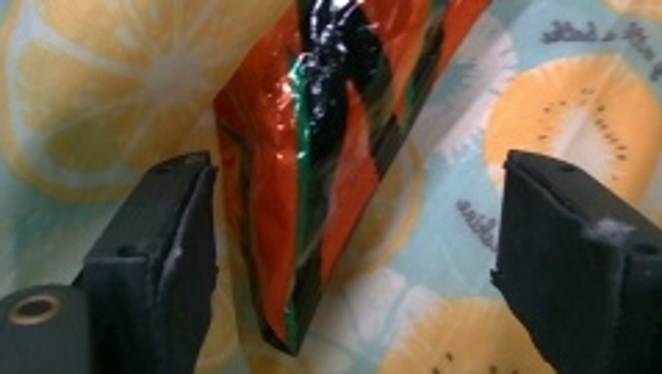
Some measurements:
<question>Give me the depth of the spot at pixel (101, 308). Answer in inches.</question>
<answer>2.6 in</answer>
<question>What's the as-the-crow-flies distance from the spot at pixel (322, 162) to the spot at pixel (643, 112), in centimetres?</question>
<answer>9.0 cm</answer>
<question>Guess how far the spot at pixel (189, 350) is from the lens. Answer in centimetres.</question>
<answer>8.0 cm</answer>
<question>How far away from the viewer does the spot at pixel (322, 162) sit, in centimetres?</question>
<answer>10.1 cm</answer>
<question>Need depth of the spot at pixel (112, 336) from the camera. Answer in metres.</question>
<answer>0.068 m</answer>
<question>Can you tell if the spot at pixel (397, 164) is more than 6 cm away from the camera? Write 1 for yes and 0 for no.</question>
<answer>1</answer>
